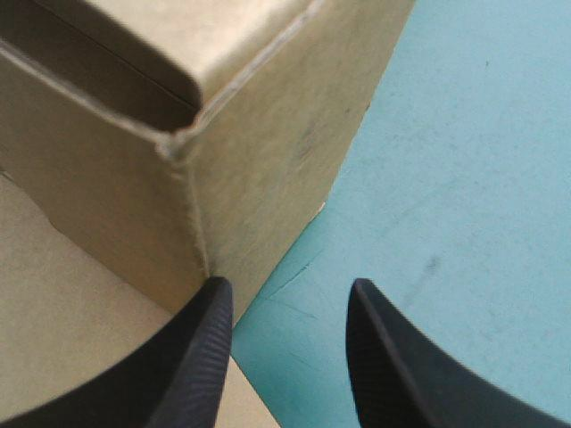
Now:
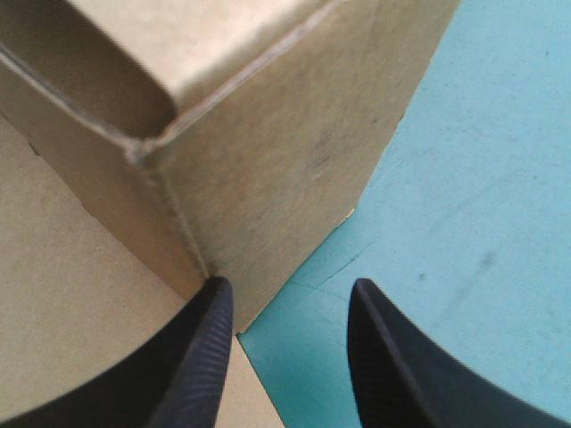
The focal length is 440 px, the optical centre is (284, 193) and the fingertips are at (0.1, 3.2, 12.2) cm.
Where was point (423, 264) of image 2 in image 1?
[371, 270]
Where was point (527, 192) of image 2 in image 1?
[469, 197]
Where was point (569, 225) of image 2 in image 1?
[508, 228]
